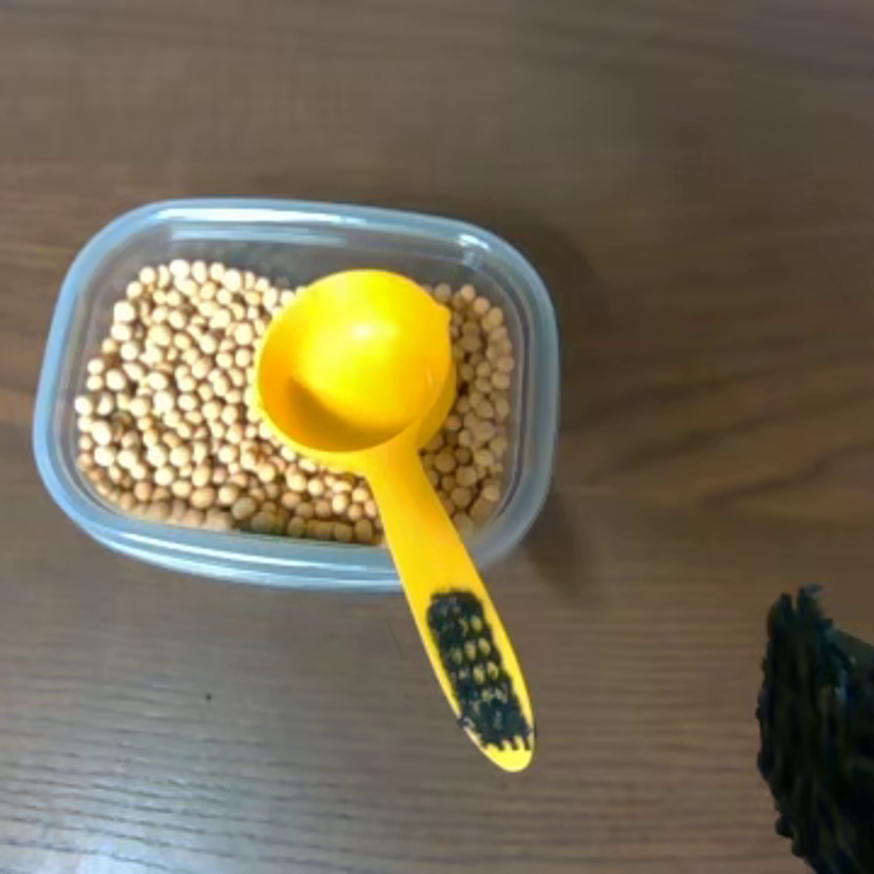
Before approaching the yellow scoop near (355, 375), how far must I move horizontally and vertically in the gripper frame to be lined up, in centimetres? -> Right by 0.4 centimetres, down by 2.2 centimetres.
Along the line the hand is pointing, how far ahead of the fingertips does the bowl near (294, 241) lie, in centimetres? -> About 19.6 centimetres.
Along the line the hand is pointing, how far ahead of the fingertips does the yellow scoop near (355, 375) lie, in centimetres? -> About 18.0 centimetres.
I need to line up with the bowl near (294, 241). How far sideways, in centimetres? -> Left by 1.6 centimetres.
